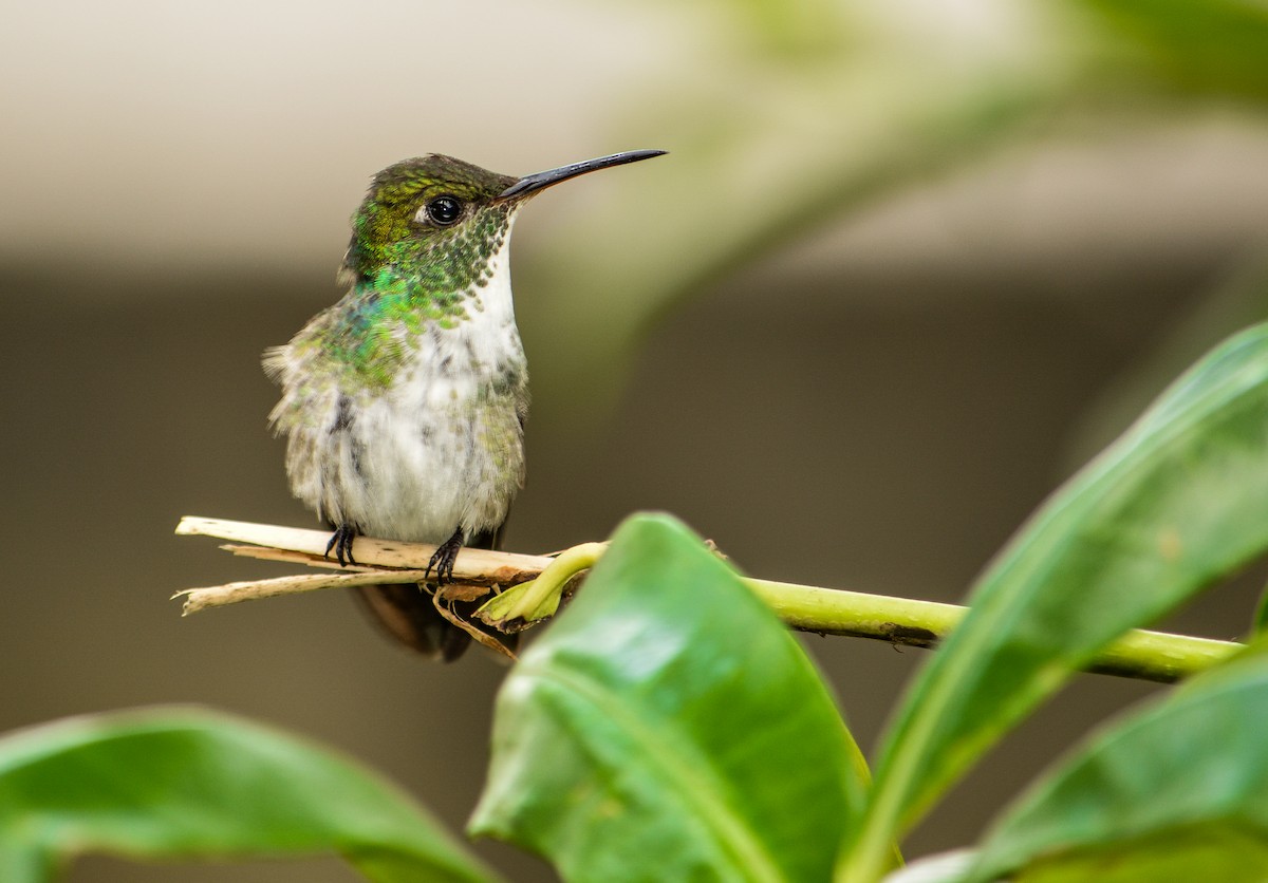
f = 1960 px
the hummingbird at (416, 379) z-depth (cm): 22.9
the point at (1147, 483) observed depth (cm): 12.8
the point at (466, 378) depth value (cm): 23.1
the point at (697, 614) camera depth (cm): 13.0
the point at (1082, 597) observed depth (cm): 12.7
